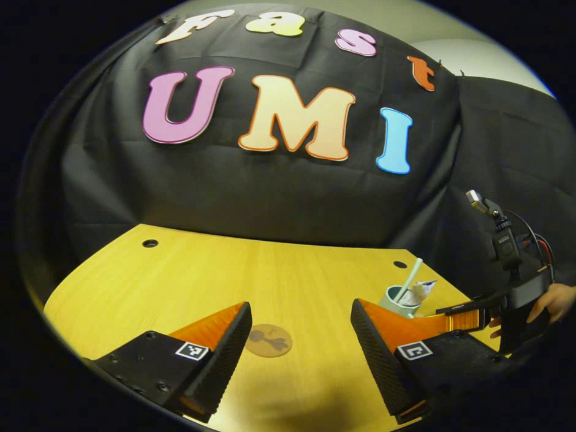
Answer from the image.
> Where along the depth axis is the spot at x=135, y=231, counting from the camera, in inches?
21.4 inches
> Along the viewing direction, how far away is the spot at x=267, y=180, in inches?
23.9 inches
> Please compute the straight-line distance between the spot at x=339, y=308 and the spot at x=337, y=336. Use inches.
3.4 inches
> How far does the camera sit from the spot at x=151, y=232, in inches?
22.4 inches
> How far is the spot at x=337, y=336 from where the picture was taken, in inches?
11.6 inches
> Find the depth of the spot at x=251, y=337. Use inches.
10.8 inches
